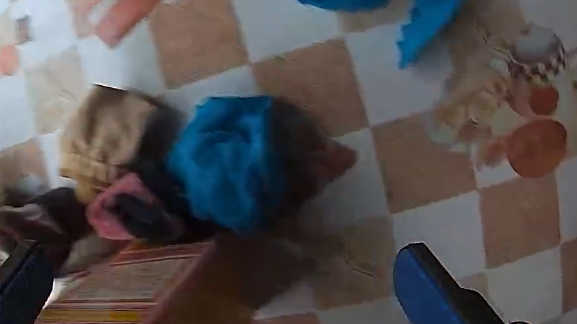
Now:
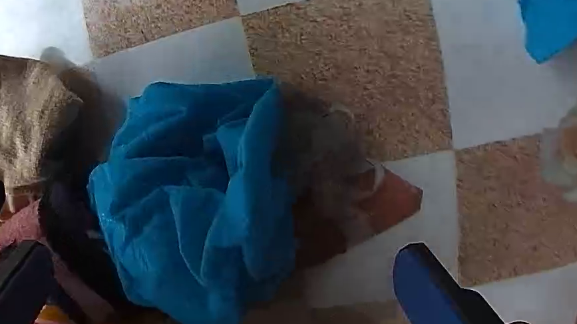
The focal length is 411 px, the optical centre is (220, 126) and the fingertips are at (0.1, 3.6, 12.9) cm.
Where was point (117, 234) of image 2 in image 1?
[193, 175]
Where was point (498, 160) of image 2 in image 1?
[397, 130]
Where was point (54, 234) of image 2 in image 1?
[151, 186]
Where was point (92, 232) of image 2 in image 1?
[172, 186]
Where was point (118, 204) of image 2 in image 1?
[194, 156]
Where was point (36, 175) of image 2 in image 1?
[133, 156]
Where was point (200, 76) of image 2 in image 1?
[231, 94]
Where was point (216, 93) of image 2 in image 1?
[241, 100]
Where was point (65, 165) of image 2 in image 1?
[148, 151]
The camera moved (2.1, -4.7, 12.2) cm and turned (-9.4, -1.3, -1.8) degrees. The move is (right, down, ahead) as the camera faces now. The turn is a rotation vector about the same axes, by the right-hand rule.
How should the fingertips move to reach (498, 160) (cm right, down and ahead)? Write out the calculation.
In image 1: (397, 130)
Lens distortion: noticeable, but triangulation still works here
Without the rotation = (397, 130) rotated by (9.4, 1.3, 1.8) degrees = (411, 68)
Disparity in y = 68 - 160 = -92 px
Pixels from centre = 68 - 126 = -58 px
Depth = (focal length * move down - pixels from centre * move ahead) / disparity = (411 * (-4.7) - (-58) * 12.2) / (-92) = (-1931.7 - (-707.6)) / (-92) = -1224.1 / (-92) = 13.3 cm
Right of the camera ~ 10.8 cm
Down from the camera ~ 1.3 cm
Offset = (right, down, depth) - fingertips = (10.8, 1.3, 13.3) - (0.1, 3.6, 12.9) = (10.7, -2.3, 0.4) cm
Between the fingers? no
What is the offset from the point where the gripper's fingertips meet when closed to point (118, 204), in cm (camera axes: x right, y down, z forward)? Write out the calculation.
In image 1: (194, 156)
Lens distortion: small
Without the rotation = (194, 156) rotated by (9.4, 1.3, 1.8) degrees = (203, 88)
Disparity in y = 88 - 204 = -116 px
Pixels from centre = 88 - 126 = -38 px
Depth = (focal length * move down - pixels from centre * move ahead) / disparity = (411 * (-4.7) - (-38) * 12.2) / (-116) = (-1931.7 - (-463.6)) / (-116) = -1468.1 / (-116) = 12.7 cm
Right of the camera ~ -3.3 cm
Down from the camera ~ 2.5 cm
Offset = (right, down, depth) - fingertips = (-3.3, 2.5, 12.7) - (0.1, 3.6, 12.9) = (-3.4, -1.1, -0.2) cm
Between the fingers? maybe
